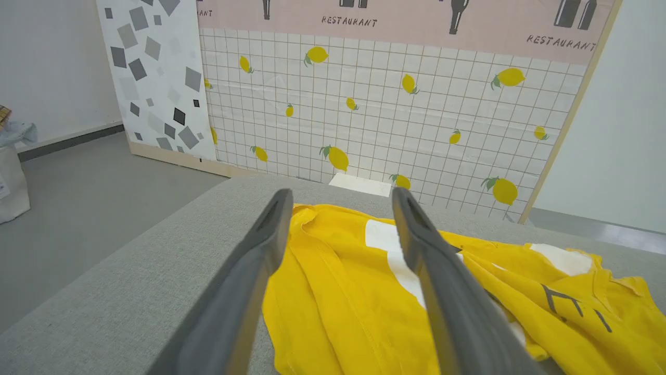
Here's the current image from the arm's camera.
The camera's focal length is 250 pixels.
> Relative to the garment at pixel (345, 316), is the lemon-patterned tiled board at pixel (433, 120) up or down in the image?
Up
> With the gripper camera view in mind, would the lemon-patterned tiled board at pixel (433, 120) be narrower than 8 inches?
No
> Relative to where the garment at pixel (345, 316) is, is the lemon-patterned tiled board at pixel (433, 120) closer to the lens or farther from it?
Farther
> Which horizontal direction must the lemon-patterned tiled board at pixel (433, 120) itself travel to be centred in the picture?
Left
